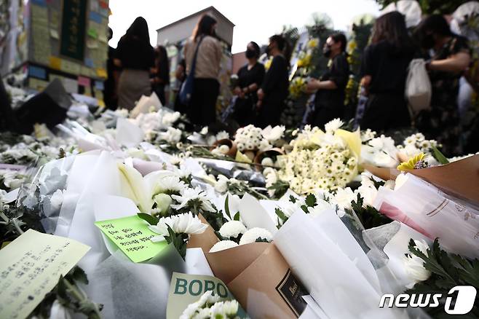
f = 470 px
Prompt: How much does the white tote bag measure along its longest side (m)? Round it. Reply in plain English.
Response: 0.4 meters.

